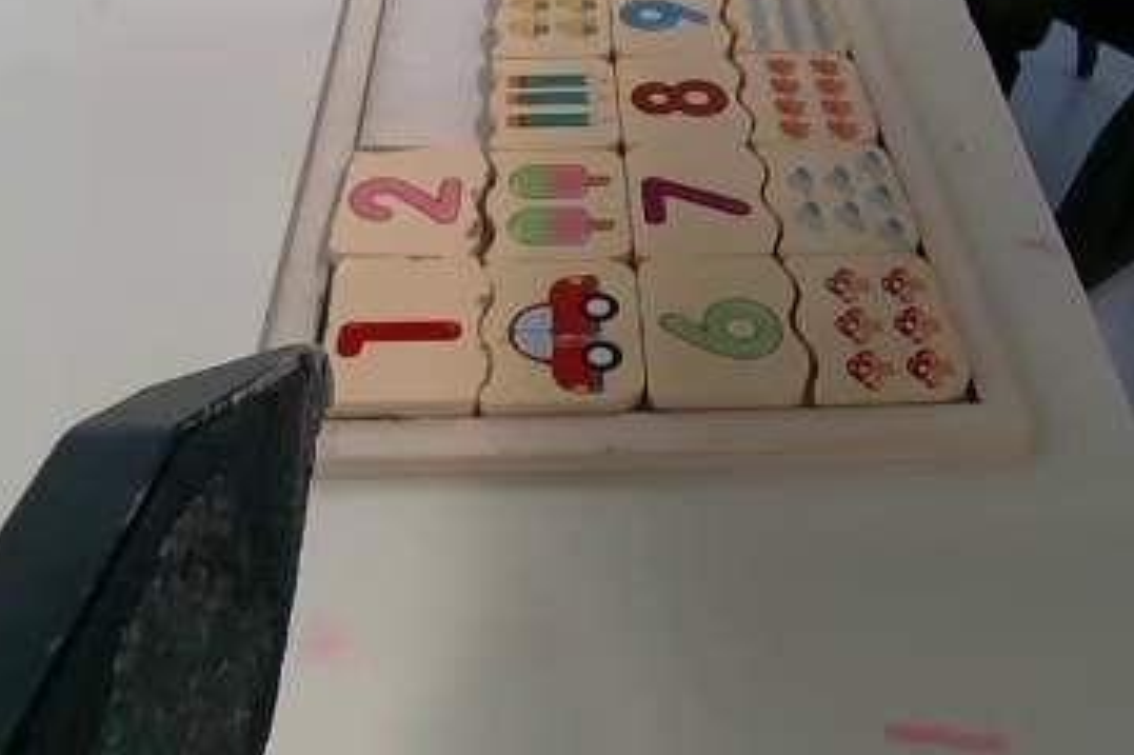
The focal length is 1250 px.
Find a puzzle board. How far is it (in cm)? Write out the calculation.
Pixel: (620, 219)
Edge pixels: (295, 197), (936, 182)
Span in pixels = √((936 - 295)² + (197 - 182)²) = 641 px
Real span ≈ 13.6 cm
Depth = focal length · real span / span in pixels = 1250 · 13.6 / 641 = 26.5 cm
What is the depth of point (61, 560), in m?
0.06
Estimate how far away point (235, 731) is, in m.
0.08
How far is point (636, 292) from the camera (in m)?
0.23
